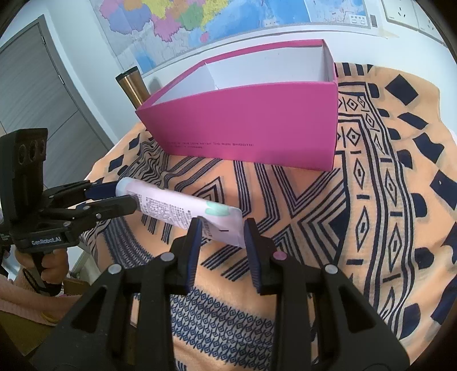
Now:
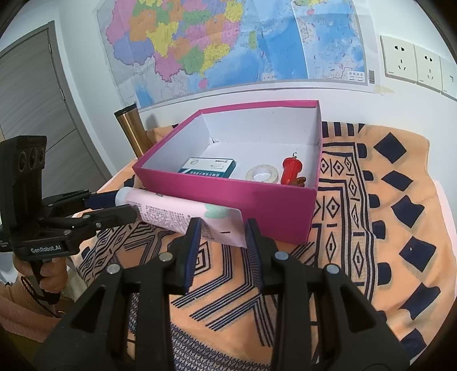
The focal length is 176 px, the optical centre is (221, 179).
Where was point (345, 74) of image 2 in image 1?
[347, 18]
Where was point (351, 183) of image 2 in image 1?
[368, 117]
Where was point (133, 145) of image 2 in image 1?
[136, 107]
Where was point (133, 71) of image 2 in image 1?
[132, 39]
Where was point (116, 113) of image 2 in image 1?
[117, 78]
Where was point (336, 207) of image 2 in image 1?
[357, 136]
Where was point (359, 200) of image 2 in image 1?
[379, 131]
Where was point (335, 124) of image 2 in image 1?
[343, 64]
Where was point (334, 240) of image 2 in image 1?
[361, 166]
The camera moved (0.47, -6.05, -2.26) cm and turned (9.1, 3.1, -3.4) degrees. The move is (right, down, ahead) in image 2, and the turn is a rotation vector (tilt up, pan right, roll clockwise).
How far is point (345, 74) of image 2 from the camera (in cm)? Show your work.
Match in image 1: (347, 18)
Lens distortion: too large to triangulate
Estimated depth: about 23.6 cm
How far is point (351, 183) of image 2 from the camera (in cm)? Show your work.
Match in image 1: (368, 117)
Lens distortion: too large to triangulate
Estimated depth: about 24.6 cm
